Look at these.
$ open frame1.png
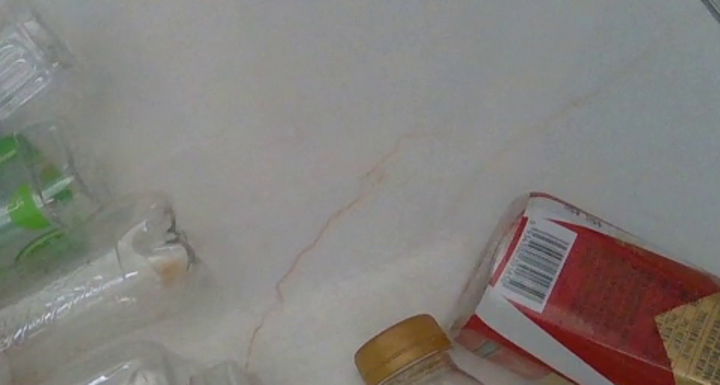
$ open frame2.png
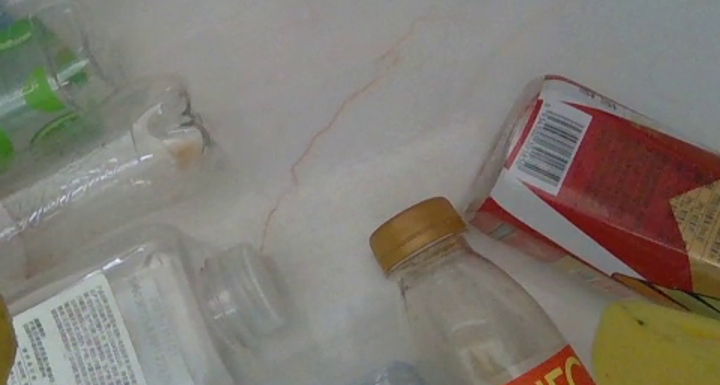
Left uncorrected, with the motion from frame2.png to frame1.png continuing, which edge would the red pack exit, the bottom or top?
bottom

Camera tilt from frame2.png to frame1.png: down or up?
up

